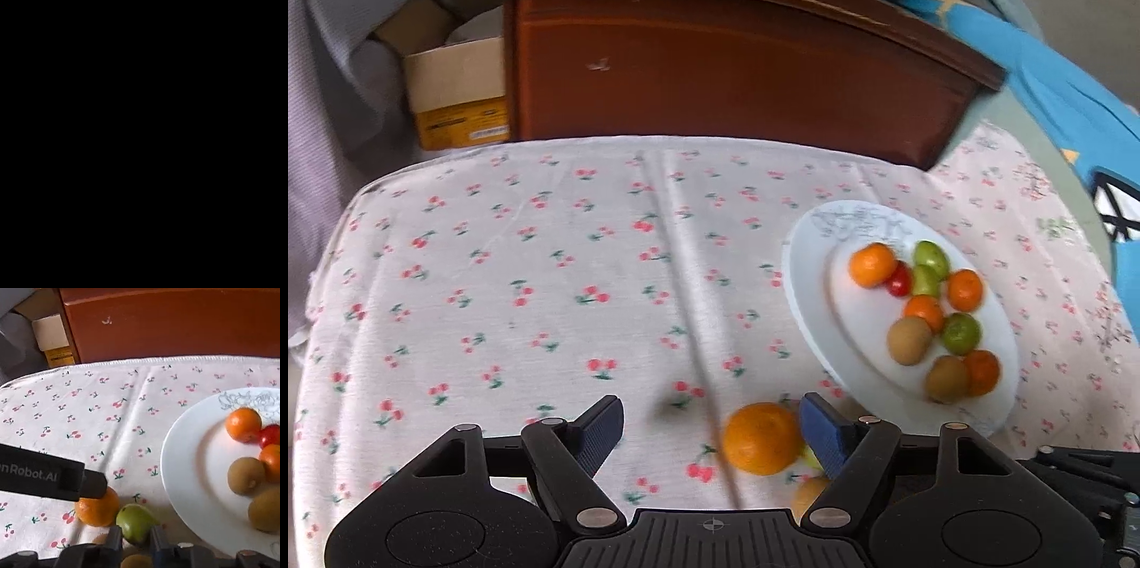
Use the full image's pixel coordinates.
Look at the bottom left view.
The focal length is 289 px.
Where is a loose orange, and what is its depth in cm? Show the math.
Location: (97, 508)
Edges: (77, 519), (120, 502)
Size in the image = sqrt((120 - 77)^2 + (519 - 502)^2) = 46 px
Physical size ≈ 3.5 cm
Depth = focal length * physical size / size in the image = 289 * 3.5 / 46 = 22.0 cm
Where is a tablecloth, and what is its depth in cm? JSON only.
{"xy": [68, 414], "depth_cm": 34.5}
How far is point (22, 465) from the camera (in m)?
0.115
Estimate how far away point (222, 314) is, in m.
0.316
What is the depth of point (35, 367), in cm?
59.7
